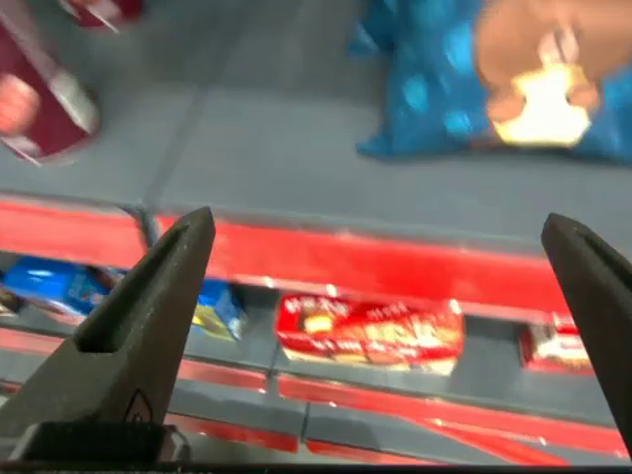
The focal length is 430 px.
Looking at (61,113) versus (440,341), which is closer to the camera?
(61,113)

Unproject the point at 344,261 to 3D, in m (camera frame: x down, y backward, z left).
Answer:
(0.015, -0.269, -0.017)

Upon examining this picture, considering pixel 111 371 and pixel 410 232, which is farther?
pixel 410 232

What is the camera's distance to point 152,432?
0.217 feet

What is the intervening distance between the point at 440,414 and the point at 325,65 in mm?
502

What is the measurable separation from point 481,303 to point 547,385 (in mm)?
424

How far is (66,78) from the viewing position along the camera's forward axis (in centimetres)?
29.8

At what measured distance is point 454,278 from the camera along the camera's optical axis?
0.849ft

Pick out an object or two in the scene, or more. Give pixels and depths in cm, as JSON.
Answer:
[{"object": "blue bag", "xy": [537, 66], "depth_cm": 21.4}]

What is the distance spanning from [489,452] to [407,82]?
667 millimetres

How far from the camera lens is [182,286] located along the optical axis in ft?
0.341

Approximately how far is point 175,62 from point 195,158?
0.115 m

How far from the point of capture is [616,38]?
0.204 metres

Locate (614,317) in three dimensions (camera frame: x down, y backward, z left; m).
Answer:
(0.017, -0.086, -0.063)

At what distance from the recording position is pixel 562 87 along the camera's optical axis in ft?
0.728

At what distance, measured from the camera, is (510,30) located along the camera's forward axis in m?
0.203

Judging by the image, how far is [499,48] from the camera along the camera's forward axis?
20.9 centimetres
